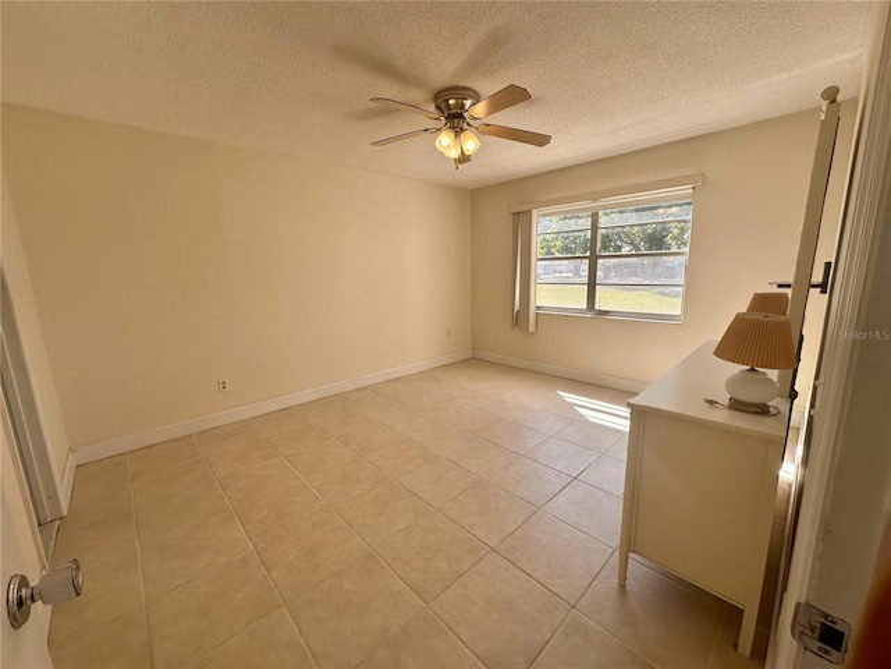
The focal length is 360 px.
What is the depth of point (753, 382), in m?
1.166
